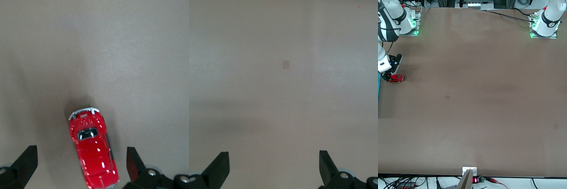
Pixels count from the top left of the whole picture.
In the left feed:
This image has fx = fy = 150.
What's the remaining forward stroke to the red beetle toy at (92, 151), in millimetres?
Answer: Around 11 millimetres to go.
